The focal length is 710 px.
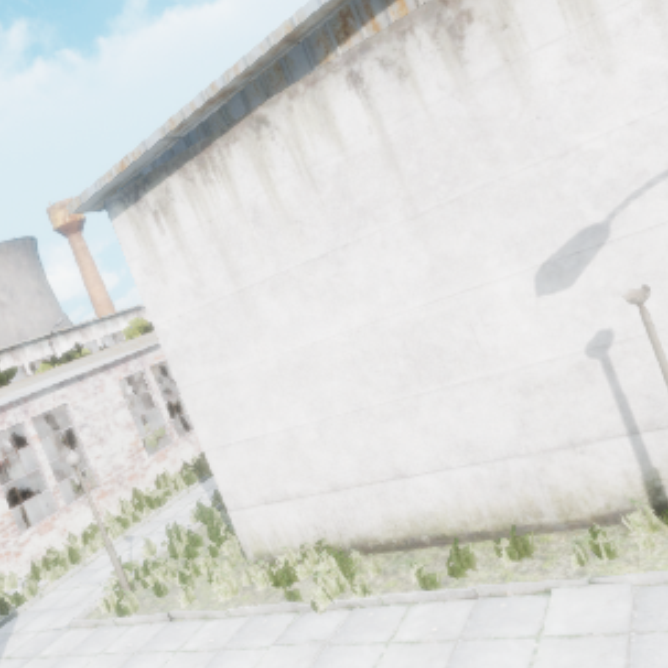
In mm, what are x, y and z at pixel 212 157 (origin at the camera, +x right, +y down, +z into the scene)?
(-2214, -3117, 12318)

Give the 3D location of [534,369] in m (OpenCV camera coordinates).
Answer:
(2.84, 0.53, 11.00)

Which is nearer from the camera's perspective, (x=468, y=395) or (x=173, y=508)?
(x=468, y=395)

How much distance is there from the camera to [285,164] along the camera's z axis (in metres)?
11.8

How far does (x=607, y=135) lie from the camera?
994 cm

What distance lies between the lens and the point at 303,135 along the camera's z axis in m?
11.6

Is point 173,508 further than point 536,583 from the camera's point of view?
Yes

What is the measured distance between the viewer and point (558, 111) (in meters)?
10.1

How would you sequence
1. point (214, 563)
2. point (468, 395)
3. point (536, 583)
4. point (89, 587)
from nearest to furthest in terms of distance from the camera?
point (536, 583)
point (468, 395)
point (214, 563)
point (89, 587)

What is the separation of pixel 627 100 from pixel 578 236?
5.89 ft

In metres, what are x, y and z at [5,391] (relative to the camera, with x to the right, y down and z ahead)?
(-12.56, 2.18, 25.15)

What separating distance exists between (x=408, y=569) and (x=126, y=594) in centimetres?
603

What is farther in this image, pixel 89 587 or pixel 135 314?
pixel 135 314

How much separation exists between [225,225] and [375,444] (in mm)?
4653

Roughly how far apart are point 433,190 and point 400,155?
742mm

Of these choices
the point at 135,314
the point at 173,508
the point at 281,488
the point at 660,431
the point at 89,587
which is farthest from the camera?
the point at 135,314

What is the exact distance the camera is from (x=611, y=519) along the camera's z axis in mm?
11083

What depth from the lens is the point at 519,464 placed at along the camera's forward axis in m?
11.4

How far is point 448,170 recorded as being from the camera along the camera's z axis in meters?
10.8

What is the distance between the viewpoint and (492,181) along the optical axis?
1061 centimetres

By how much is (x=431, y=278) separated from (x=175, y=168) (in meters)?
5.08

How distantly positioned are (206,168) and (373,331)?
416 cm

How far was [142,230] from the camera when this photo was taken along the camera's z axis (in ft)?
43.6
